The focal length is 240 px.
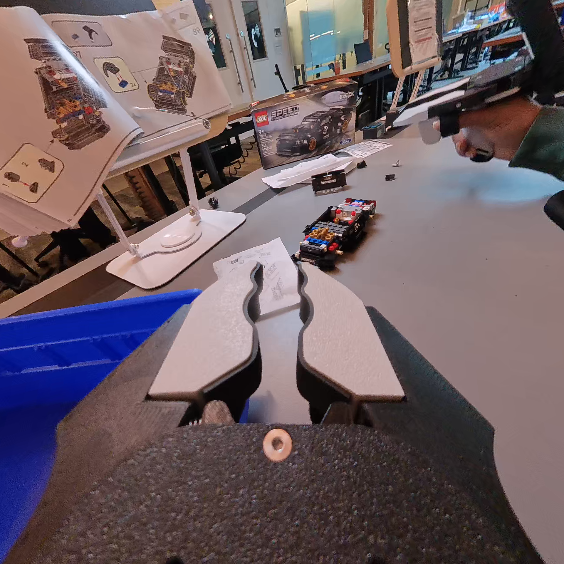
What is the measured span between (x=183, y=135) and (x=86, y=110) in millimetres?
120

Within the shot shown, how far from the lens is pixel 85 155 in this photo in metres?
0.23

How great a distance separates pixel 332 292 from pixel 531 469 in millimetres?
159

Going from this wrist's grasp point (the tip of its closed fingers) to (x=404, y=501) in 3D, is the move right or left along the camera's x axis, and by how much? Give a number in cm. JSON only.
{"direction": "right", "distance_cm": 2.3}

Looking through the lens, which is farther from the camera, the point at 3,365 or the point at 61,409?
the point at 61,409

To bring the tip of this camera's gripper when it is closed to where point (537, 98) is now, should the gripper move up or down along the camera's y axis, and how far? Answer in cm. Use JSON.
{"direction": "up", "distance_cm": 23.5}

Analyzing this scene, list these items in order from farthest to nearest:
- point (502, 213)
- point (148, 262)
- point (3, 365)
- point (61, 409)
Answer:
point (148, 262)
point (502, 213)
point (61, 409)
point (3, 365)

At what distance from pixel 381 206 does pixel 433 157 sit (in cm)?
23.1

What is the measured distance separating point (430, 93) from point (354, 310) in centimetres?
46.1

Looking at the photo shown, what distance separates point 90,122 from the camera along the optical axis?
9.02 inches

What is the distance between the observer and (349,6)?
4787mm

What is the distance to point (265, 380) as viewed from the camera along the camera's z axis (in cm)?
20.4

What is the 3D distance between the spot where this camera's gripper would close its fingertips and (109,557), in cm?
12.2

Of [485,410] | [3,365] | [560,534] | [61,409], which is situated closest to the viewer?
[560,534]

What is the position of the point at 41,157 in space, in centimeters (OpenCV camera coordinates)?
(-22.0, -11.4, 21.7)

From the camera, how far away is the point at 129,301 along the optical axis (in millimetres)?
155

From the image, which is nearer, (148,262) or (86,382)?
(86,382)

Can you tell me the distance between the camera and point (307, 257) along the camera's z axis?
306mm

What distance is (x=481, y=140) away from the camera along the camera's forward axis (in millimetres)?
342

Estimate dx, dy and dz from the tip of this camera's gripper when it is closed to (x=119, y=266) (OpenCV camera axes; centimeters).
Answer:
(-27.6, -1.7, 26.0)

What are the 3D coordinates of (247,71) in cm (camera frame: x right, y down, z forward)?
(-68.4, -413.8, 465.3)

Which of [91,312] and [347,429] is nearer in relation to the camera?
[347,429]

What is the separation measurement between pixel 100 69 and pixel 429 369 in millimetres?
422

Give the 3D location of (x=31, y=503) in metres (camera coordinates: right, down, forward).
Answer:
(-0.178, 0.157, 0.168)

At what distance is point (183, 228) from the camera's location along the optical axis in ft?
1.50

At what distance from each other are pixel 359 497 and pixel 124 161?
37.1 centimetres

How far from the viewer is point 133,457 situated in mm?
47
